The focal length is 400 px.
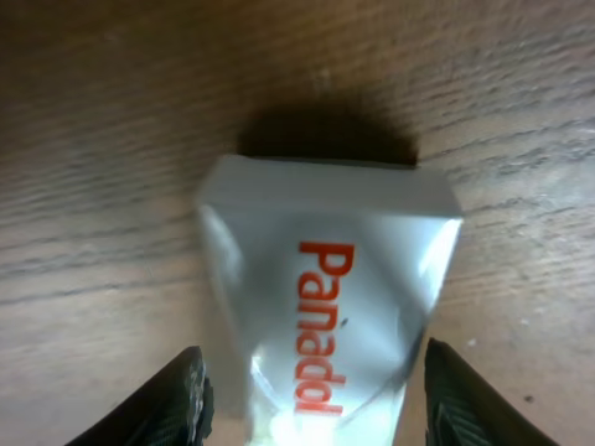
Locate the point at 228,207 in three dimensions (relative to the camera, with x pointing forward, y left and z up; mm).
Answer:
(75, 13, 3)

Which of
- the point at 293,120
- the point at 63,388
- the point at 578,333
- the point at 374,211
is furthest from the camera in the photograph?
the point at 63,388

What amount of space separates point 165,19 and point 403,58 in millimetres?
51

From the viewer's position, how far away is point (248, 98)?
0.301 ft

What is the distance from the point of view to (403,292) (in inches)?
3.12

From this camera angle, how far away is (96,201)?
11.0cm

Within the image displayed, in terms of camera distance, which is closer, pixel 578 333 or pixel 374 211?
pixel 374 211

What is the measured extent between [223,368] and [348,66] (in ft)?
0.36

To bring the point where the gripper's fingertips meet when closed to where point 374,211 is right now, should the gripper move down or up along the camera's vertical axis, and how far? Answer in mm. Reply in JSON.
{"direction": "up", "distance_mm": 37}

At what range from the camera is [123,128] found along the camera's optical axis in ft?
0.32

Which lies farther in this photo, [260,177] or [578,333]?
[578,333]

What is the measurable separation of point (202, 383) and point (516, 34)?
0.10 m

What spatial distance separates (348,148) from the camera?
96 mm

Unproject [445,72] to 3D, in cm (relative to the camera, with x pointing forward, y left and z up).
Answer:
(8.5, -3.2, 3.2)

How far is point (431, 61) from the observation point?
0.276 feet

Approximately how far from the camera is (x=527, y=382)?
0.14 meters

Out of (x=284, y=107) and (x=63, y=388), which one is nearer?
(x=284, y=107)

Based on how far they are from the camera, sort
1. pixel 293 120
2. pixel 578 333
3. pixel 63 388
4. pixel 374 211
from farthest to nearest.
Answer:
pixel 63 388 > pixel 578 333 > pixel 293 120 > pixel 374 211

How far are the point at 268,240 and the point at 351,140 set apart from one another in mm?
35

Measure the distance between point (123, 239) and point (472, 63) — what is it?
101 mm

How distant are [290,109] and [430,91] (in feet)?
0.10

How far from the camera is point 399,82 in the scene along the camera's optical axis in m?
0.09

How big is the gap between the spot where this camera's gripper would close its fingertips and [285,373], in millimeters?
5

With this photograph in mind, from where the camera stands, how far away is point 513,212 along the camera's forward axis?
102 millimetres

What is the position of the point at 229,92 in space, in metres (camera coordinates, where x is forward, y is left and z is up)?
(0.091, 0.015, 0.030)

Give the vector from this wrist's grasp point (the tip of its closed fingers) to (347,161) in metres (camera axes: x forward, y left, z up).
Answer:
(0.003, -0.012, 0.049)

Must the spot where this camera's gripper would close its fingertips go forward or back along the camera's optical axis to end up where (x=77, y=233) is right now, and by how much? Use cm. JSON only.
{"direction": "forward", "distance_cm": 2.2}
